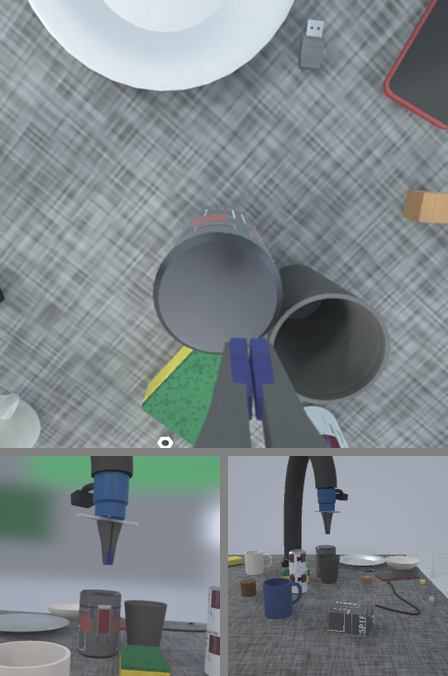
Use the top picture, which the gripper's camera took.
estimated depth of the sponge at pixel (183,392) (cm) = 27
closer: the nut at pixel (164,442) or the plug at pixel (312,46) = plug
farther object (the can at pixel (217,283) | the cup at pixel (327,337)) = cup
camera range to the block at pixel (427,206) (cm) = 25
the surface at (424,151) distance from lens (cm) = 27
